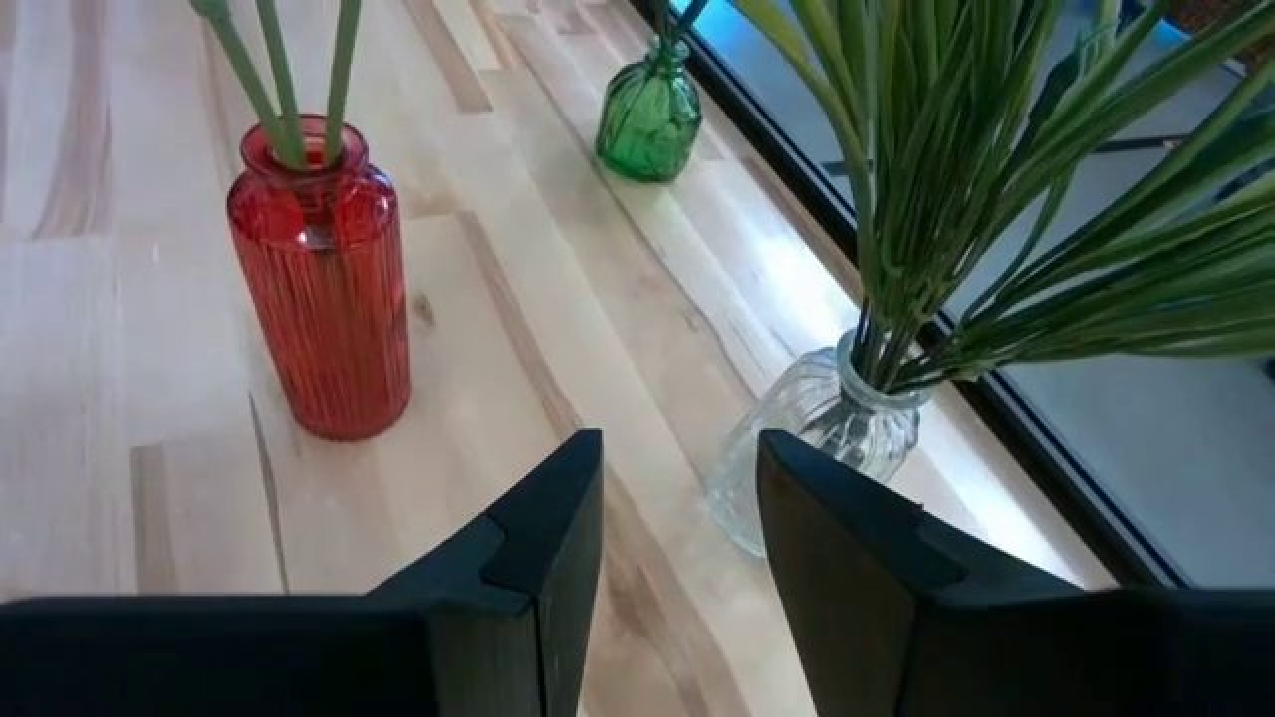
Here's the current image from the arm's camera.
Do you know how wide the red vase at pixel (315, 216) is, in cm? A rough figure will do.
Just about 5 cm.
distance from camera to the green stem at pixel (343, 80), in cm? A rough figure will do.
17 cm.
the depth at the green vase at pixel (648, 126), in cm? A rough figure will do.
Around 41 cm.
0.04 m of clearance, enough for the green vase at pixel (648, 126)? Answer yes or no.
No
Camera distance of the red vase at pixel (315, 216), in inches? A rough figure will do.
8 in from the camera.
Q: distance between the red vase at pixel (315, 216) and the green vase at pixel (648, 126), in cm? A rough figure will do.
Somewhere around 26 cm.
